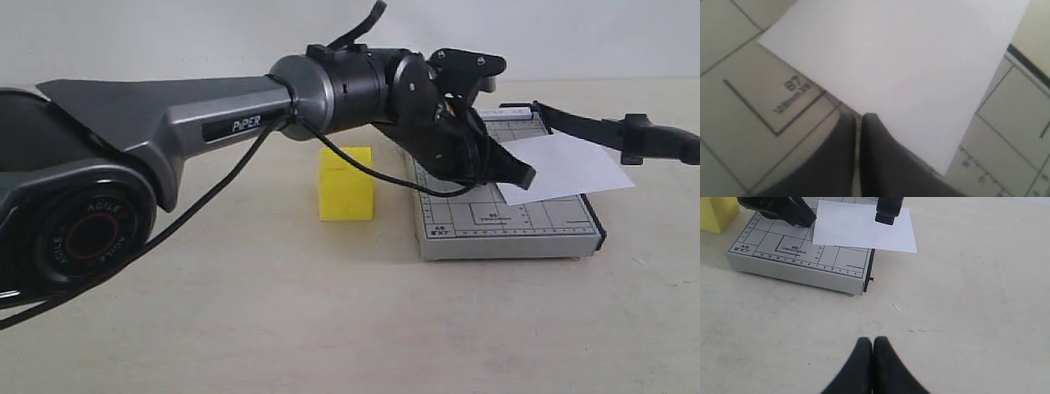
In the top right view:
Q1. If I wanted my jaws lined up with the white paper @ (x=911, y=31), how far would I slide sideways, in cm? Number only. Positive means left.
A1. -2.4

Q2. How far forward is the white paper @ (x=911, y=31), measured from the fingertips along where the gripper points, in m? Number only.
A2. 0.050

